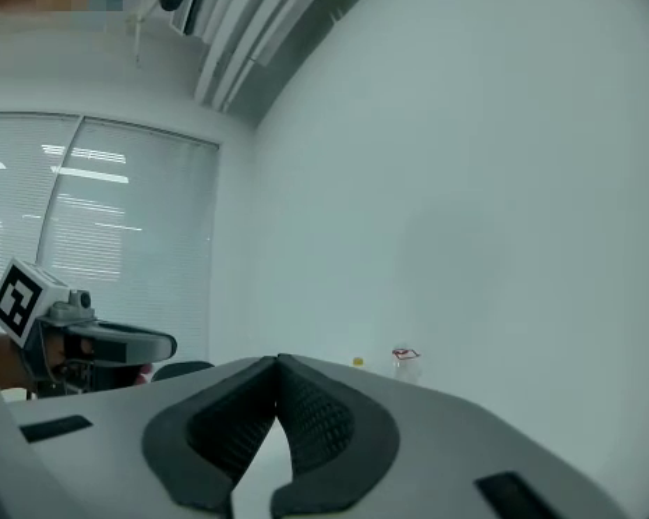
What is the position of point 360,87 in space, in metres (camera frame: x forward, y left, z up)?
(0.739, -0.180, 0.708)

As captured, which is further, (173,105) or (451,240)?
(173,105)

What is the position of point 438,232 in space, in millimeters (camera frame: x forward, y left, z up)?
(520, -292, 66)

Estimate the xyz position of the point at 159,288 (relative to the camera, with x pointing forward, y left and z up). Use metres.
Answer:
(1.058, 1.010, -0.191)

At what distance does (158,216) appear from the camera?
1098mm

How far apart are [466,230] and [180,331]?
1484 millimetres

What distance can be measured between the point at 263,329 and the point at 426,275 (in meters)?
0.907

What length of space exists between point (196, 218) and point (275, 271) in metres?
0.738

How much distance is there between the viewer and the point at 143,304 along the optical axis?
0.974 meters

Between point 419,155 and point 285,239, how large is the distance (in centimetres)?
71.2

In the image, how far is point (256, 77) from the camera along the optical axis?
1610 mm

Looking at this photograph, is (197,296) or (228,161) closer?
(197,296)

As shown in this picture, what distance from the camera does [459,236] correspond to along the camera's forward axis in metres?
0.482

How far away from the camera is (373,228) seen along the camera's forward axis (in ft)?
2.207

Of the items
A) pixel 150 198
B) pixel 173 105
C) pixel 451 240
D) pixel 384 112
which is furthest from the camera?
pixel 173 105

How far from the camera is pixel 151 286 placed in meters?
1.025

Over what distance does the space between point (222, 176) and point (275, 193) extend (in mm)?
590

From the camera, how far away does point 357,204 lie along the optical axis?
2.381ft

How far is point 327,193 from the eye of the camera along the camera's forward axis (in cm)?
84.7

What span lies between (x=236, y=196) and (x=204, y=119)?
77.0 cm

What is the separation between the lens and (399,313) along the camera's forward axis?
1.891 feet

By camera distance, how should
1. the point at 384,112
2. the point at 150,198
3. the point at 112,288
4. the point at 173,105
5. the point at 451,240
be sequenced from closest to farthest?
the point at 451,240 < the point at 384,112 < the point at 112,288 < the point at 150,198 < the point at 173,105

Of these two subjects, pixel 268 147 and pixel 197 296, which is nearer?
pixel 197 296
